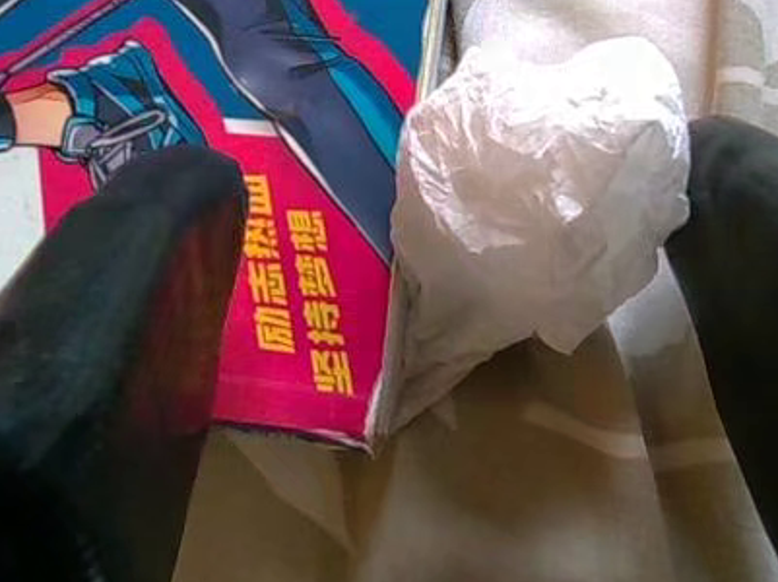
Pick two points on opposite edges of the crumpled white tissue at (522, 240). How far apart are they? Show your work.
Actual span ≈ 3.4 cm
Edges: (393, 227), (657, 255)
Apparent span = √((657 − 393)² + (255 − 227)²) = 265 px
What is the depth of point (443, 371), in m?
0.115
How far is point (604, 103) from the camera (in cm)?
8.4
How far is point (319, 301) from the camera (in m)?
0.115
